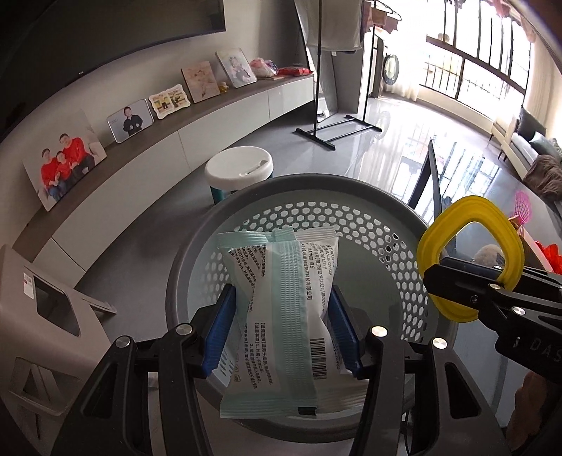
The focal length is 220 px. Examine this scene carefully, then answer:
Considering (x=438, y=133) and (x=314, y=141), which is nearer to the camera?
(x=314, y=141)

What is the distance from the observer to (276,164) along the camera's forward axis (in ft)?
3.552

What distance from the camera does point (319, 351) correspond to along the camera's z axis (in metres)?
0.081

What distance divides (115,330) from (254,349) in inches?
31.07

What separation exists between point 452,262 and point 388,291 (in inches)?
5.84

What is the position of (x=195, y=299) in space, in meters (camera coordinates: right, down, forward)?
(-0.081, 0.061, 0.185)

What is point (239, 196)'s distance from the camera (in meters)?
0.231

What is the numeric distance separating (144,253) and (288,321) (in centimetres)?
86.2

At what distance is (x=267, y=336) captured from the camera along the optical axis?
0.085m

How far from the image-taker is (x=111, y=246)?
0.767m

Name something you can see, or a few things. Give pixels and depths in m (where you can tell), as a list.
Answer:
- grey perforated basket (368, 199): 0.235 m
- white stool (239, 168): 0.723 m
- grey stool (45, 315)
- yellow container (435, 242): 0.116 m

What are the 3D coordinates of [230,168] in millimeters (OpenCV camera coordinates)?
(-179, -237, 726)

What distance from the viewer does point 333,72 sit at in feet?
4.575

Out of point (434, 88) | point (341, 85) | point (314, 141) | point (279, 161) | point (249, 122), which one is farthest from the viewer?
point (434, 88)

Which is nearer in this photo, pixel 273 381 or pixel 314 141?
pixel 273 381

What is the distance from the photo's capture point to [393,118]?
5.494 ft

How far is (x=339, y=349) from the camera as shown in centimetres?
8.4

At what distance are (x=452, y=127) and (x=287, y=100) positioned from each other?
2.278 metres
